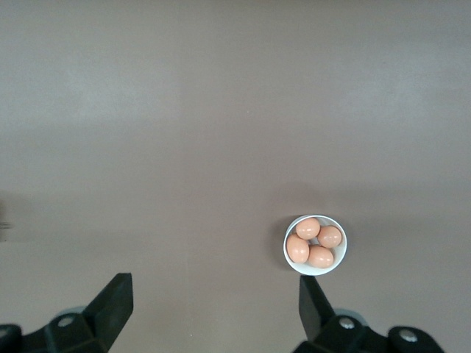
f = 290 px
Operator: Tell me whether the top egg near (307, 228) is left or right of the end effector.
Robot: Right.
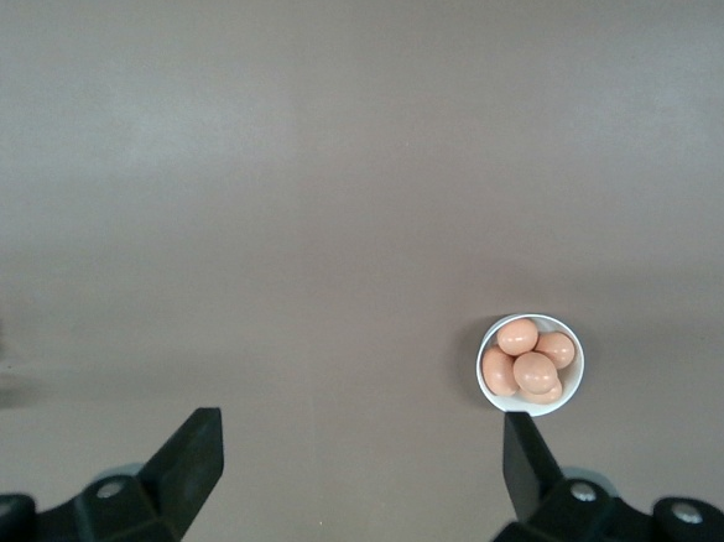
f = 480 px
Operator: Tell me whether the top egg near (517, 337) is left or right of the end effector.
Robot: Right.
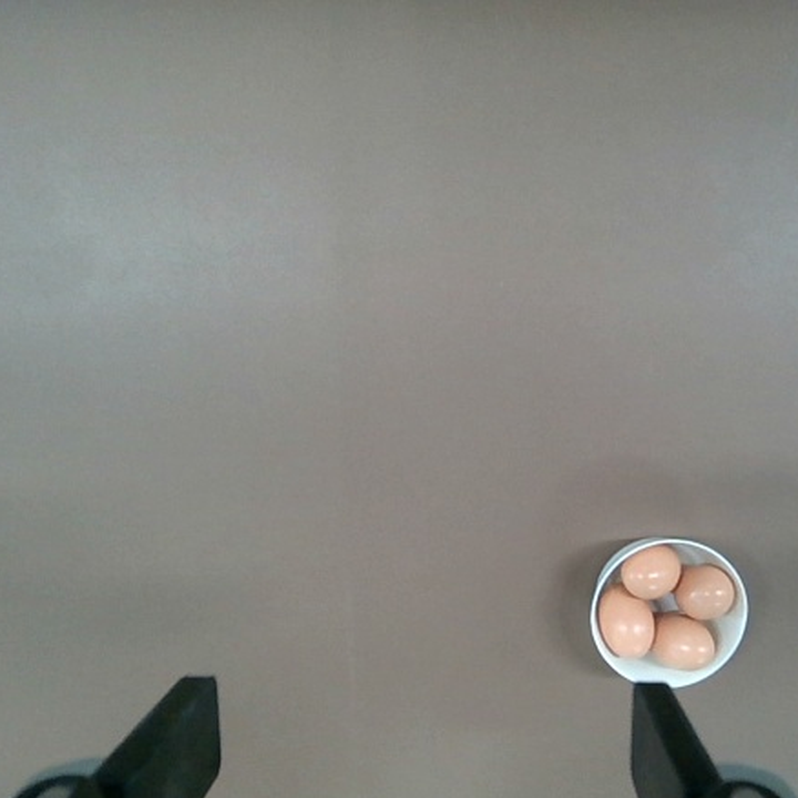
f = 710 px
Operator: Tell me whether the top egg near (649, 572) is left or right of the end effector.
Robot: Right.
